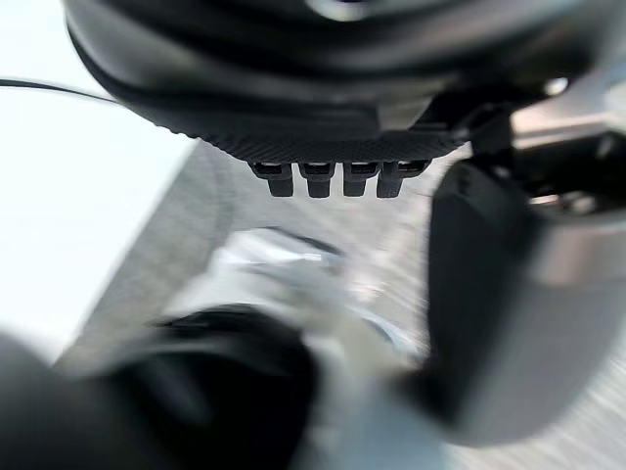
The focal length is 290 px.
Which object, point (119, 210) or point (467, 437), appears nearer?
point (467, 437)

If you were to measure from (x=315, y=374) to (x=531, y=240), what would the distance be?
89 mm

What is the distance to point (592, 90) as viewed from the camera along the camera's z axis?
3.9 cm

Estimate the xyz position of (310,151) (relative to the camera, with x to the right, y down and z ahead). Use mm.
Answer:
(-4, -24, 72)

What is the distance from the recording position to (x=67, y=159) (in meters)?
0.433

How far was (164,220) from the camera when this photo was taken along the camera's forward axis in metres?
0.662

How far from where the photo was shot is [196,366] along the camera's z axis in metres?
0.100

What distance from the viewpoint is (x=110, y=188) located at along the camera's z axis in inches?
20.65

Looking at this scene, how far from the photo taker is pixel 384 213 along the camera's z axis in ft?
2.199

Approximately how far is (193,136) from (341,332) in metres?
0.094

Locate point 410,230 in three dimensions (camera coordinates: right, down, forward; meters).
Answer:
(0.193, -0.045, 0.672)

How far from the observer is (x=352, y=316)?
14.7 cm

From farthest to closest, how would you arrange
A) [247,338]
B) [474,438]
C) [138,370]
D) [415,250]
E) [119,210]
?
1. [415,250]
2. [119,210]
3. [247,338]
4. [138,370]
5. [474,438]

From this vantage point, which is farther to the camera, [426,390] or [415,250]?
[415,250]

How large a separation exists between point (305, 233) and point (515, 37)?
2.080ft

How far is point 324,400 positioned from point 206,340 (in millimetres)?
50

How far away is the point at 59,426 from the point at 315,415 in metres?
0.066

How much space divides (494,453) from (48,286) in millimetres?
1008

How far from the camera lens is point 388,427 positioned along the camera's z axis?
2.83 inches

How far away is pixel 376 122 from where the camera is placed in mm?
51

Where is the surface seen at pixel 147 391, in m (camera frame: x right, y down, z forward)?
(-0.052, 0.041, 0.085)

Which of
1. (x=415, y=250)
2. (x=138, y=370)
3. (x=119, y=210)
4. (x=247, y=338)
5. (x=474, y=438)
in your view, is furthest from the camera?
(x=415, y=250)

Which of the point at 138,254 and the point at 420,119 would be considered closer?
the point at 420,119
